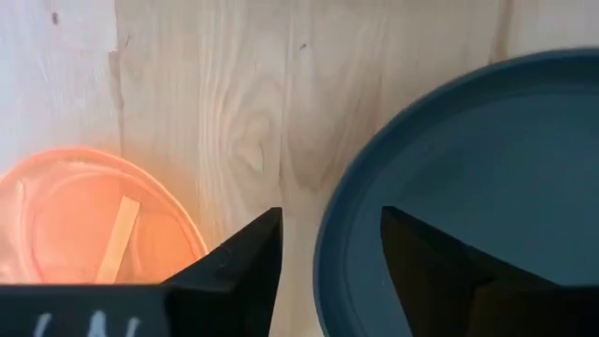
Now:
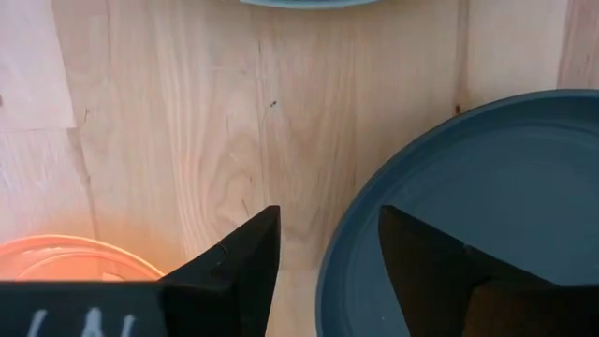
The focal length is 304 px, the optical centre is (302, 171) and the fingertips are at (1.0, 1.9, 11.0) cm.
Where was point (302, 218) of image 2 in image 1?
[316, 167]
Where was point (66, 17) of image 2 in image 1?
out of view
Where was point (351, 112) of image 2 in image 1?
[379, 65]
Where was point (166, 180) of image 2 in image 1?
[191, 113]
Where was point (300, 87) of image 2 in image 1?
[332, 32]
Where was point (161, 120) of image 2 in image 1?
[194, 52]
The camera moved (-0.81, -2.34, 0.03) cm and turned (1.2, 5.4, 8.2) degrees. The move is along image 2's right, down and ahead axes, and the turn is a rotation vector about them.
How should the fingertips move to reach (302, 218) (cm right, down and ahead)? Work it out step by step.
In image 1: (316, 167)
Lens distortion: small
Without the rotation = (316, 167) rotated by (-1.2, -5.4, -8.2) degrees = (287, 173)
Disparity in y = 173 - 218 = -45 px
Pixels from centre = 173 - 171 = 2 px
Depth = (focal length * move down - pixels from centre * move ahead) / disparity = (304 * (-2.34) - 2 * 0.03) / (-45) = (-711.36 - 0.06) / (-45) = -711.42 / (-45) = 15.8 cm
Right of the camera = (x - centre x) * depth / focal length = (302 - 302) * 15.8 / 304 = 0.0 cm
Down from the camera = (y - centre y) * depth / focal length = (218 - 171) * 15.8 / 304 = 2.4 cm
From the fingertips = (right, down, depth) - fingertips = (0.0, 2.4, 15.8) - (1.0, 1.9, 11.0) = (-1.0, 0.5, 4.8) cm
Between the fingers? no
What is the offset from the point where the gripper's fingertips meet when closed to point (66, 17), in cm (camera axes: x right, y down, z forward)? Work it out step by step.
In image 1: out of view, so can't triangulate
Depth ~ 14.3 cm
Right of the camera = (x - centre x) * depth / focal length = (66 - 302) * 14.3 / 304 = -11.1 cm
Down from the camera = (y - centre y) * depth / focal length = (17 - 171) * 14.3 / 304 = -7.2 cm
From the fingertips = (right, down, depth) - fingertips = (-11.1, -7.2, 14.3) - (1.0, 1.9, 11.0) = (-12.1, -9.1, 3.3) cm
Between the fingers? no
